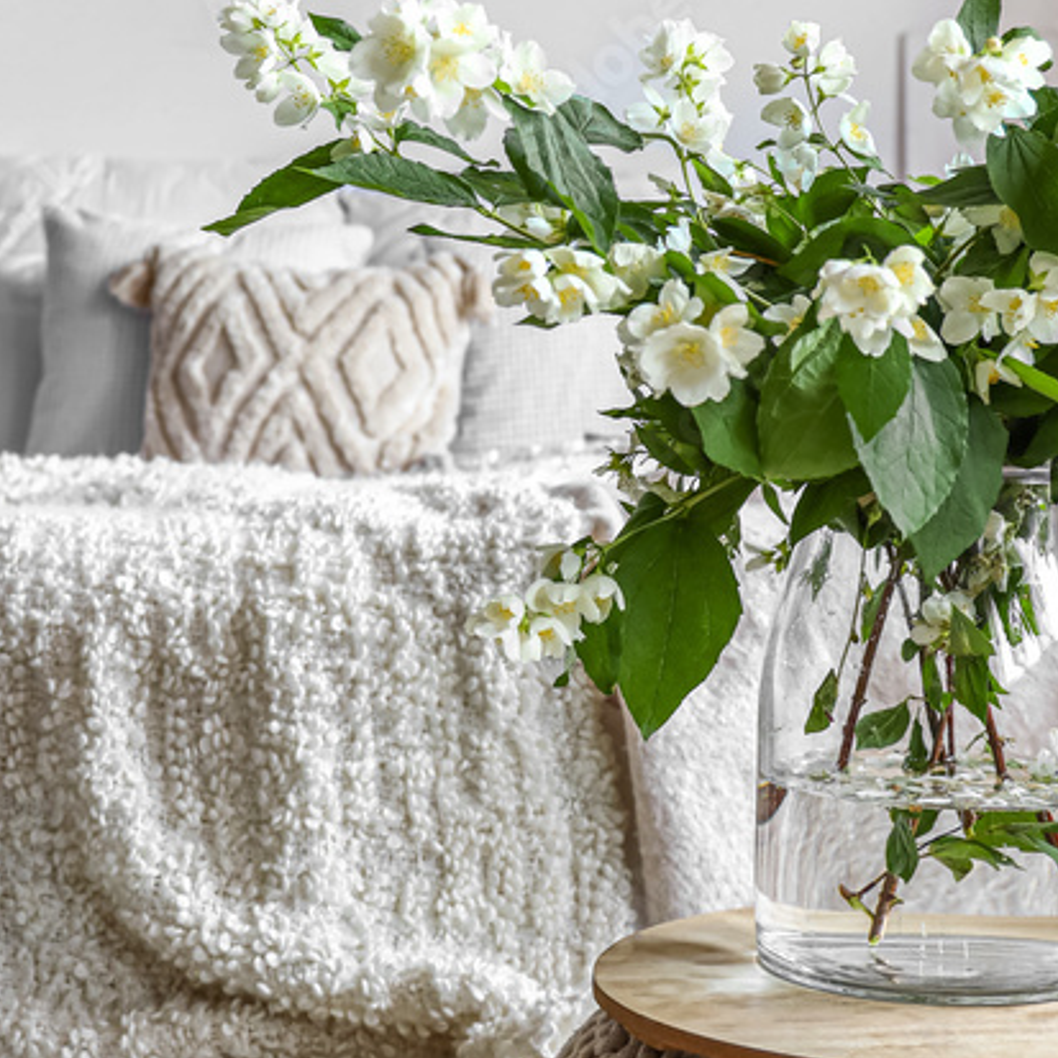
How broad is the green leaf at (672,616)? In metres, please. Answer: 0.062 m
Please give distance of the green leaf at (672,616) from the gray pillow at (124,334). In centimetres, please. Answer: 176.5 cm
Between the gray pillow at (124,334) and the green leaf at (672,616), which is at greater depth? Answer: the gray pillow
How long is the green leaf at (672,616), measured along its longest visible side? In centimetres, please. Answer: 11.7 cm
